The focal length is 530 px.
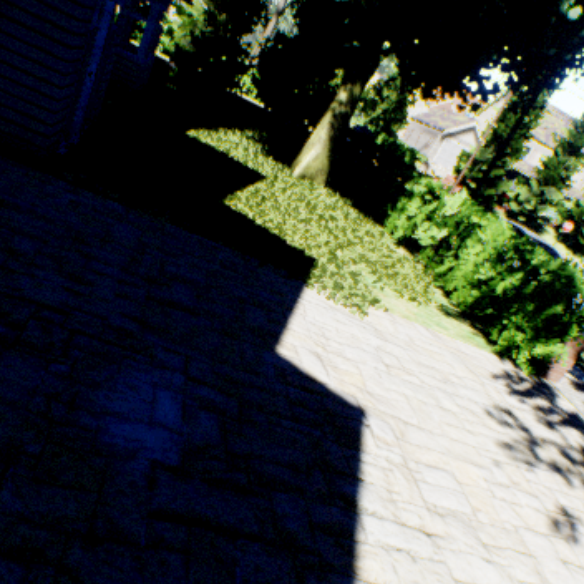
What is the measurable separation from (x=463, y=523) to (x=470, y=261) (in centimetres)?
740

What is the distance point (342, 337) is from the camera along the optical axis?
6724 mm

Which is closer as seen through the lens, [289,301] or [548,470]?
[548,470]

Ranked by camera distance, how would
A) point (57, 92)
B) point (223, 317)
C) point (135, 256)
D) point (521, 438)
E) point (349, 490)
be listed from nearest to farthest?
1. point (349, 490)
2. point (223, 317)
3. point (135, 256)
4. point (521, 438)
5. point (57, 92)

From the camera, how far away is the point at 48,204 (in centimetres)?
619

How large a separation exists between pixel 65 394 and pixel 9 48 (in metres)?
5.42

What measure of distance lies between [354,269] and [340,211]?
465 cm

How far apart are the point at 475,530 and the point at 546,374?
5.85 metres

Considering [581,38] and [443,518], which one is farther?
[581,38]

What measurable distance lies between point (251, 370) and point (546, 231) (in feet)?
168

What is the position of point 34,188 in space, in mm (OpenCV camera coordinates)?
(-3145, -1231, 6428)

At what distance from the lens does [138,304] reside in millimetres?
5037

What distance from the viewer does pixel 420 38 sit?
14260mm

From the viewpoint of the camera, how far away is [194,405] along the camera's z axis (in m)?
4.01

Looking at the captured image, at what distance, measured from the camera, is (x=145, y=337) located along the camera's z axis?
4.56 metres

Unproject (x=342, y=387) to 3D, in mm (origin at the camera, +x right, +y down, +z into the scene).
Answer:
(514, 1011, 5470)

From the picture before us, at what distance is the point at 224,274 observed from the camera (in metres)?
6.79

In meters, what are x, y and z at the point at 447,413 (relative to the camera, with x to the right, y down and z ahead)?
(1.77, 1.43, 6.10)

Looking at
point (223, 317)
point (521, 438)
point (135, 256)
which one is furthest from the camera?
point (521, 438)

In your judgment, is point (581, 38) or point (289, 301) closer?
point (289, 301)

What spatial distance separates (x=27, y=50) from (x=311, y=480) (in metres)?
6.39

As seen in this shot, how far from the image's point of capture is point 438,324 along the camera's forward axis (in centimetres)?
938

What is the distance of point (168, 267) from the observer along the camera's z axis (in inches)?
242
